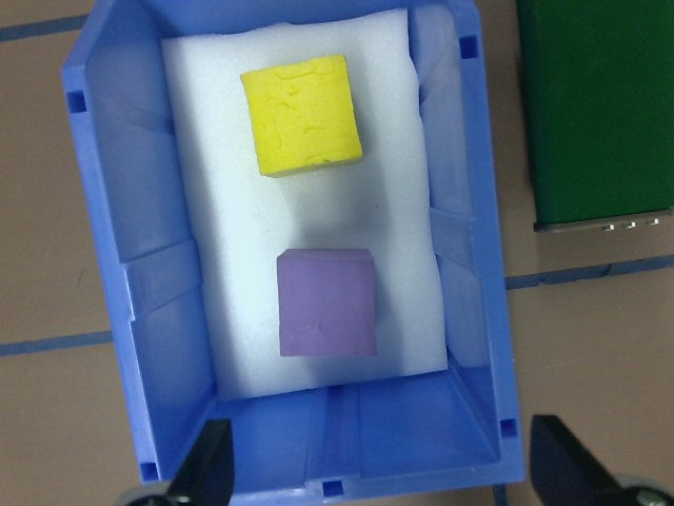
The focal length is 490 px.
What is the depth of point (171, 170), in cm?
32.6
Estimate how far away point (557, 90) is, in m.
0.294
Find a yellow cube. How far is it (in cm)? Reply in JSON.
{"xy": [302, 112], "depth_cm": 27.7}
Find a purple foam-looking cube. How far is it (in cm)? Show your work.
Position in the image: (328, 302)
Opposite edges: (279, 303), (375, 303)
Span in the image = 375 - 279 = 96 px
Real span ≈ 5.7 cm
Depth = focal length × real span / span in the image = 490 × 5.7 / 96 = 29.1 cm
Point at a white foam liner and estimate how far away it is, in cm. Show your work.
Position in the image: (233, 233)
Opposite edges: (284, 25), (336, 384)
Span in the image = √((336 - 284)² + (384 - 25)²) = 363 px
Real span ≈ 25.4 cm
Depth = focal length × real span / span in the image = 490 × 25.4 / 363 = 34.3 cm
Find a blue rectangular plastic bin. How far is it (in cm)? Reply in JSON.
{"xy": [463, 317], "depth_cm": 29.1}
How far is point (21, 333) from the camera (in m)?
0.392
